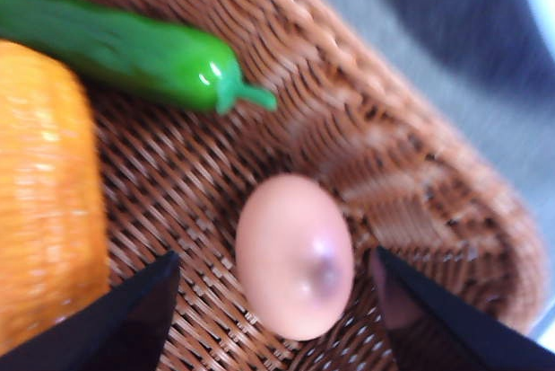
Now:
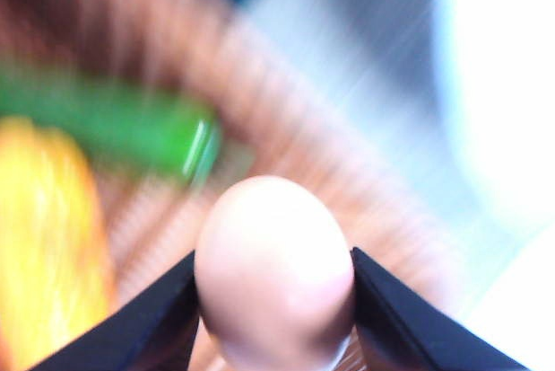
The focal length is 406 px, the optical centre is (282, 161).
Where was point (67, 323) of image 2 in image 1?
[60, 245]
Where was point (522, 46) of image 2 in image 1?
out of view
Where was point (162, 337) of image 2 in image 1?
on the gripper
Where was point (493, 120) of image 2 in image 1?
out of view
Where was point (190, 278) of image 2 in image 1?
on the gripper
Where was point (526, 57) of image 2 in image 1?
out of view
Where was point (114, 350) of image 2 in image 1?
on the gripper
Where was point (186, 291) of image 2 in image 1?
on the gripper
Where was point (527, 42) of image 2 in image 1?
out of view
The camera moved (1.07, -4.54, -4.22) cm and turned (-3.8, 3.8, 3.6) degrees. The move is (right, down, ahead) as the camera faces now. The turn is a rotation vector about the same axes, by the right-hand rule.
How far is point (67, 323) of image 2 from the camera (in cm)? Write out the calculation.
Same point in image 1: (60, 245)
Lens distortion: small
With the camera's turn undone = (60, 245) rotated by (3.8, -3.8, -3.6) degrees = (32, 235)
Parallax in y = 235 - 323 = -88 px
Pixels from centre = 235 - 161 = 74 px
Depth = (focal length · move down - pixels from centre · move ahead) / parallax = (406 · (-4.54) - 74 · (-4.22)) / (-88) = (-1843.24 - (-312.28)) / (-88) = -1530.96 / (-88) = 17.4 cm
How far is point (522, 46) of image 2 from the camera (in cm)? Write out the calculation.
Same point in image 1: out of view, so can't triangulate
Depth by eye ≈ 26.4 cm
